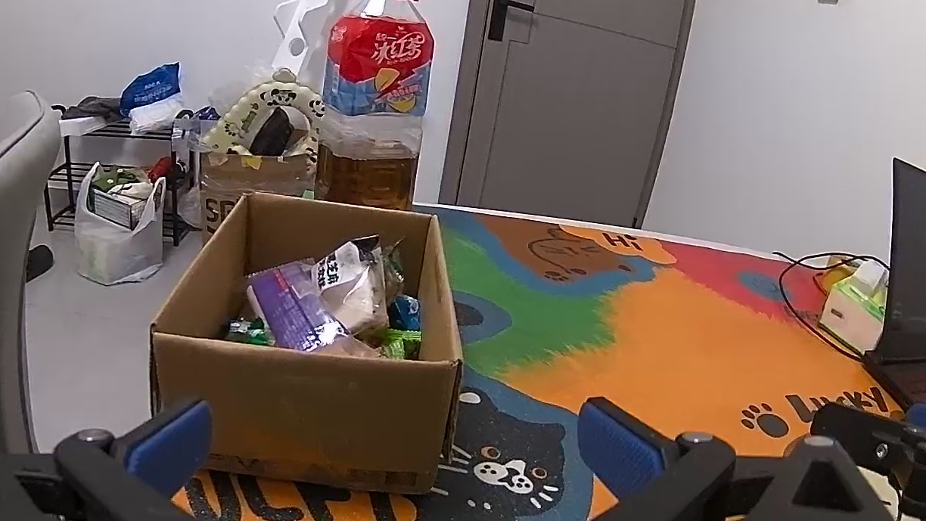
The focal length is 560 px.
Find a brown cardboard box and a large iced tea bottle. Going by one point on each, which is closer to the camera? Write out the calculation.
Brown cardboard box: pixel (370, 424), depth ≈ 27.4 cm
Large iced tea bottle: pixel (378, 52), depth ≈ 54.2 cm
Comparison: 27.4 < 54.2
Answer: brown cardboard box
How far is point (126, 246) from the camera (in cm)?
170.6
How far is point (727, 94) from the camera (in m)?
1.582
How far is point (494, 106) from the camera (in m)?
2.014
